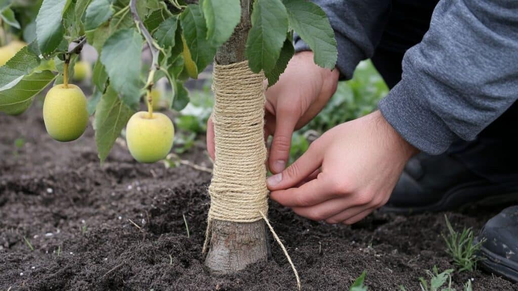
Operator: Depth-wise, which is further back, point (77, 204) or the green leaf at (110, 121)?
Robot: Point (77, 204)
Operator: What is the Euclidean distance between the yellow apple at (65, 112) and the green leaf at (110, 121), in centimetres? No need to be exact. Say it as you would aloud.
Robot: Five centimetres
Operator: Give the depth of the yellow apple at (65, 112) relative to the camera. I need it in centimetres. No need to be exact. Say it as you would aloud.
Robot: Ninety-one centimetres
